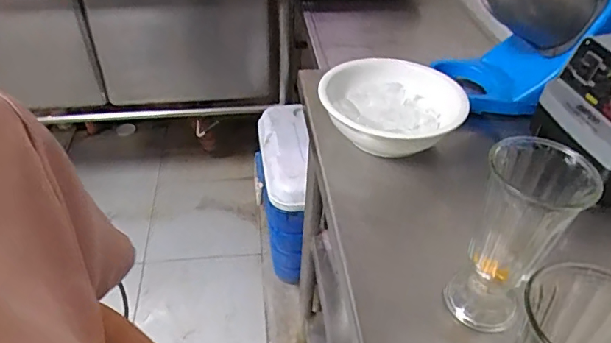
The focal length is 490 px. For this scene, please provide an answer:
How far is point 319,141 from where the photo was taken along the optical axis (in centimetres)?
73.6

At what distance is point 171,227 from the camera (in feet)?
6.221

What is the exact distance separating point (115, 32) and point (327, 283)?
3.516 feet

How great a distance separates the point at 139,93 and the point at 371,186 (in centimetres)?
121.7

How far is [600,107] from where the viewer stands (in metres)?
0.648

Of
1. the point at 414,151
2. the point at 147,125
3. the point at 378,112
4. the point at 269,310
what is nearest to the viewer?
the point at 414,151

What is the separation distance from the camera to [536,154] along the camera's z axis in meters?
0.450

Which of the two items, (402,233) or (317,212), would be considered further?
(317,212)

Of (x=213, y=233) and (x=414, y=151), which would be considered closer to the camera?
(x=414, y=151)

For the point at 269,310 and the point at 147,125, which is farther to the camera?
the point at 147,125

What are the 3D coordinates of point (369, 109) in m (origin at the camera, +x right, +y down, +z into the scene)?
(0.099, -0.096, 0.763)

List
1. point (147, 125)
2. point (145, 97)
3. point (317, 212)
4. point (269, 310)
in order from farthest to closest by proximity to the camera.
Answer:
point (147, 125) → point (145, 97) → point (269, 310) → point (317, 212)

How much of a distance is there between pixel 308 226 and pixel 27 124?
0.944 meters

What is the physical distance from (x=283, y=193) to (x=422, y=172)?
23.99 inches

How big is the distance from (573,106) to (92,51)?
1.360 metres

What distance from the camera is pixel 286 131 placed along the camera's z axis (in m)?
1.443

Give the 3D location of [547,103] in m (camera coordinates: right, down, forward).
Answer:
(0.346, -0.098, 0.705)

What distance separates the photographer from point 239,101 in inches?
68.00

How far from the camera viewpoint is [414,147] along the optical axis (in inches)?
25.82

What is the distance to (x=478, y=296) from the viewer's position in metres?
0.495

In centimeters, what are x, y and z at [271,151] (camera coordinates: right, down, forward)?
(-9.6, -5.7, 138.2)

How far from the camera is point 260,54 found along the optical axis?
5.367 ft

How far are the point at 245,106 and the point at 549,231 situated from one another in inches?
55.20
